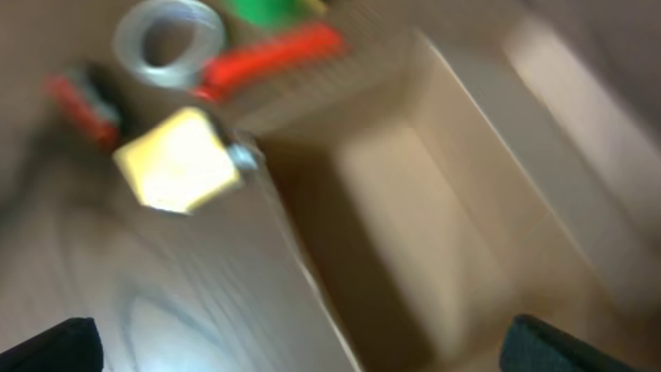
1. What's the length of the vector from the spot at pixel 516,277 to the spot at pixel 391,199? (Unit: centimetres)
10.7
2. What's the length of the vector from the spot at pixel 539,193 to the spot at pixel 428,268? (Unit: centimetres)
10.3
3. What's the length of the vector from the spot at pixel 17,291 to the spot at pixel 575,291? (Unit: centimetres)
45.1
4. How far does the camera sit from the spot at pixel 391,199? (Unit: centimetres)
34.4
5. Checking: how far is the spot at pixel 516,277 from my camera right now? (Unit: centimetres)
31.8
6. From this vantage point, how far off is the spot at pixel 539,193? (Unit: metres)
0.336
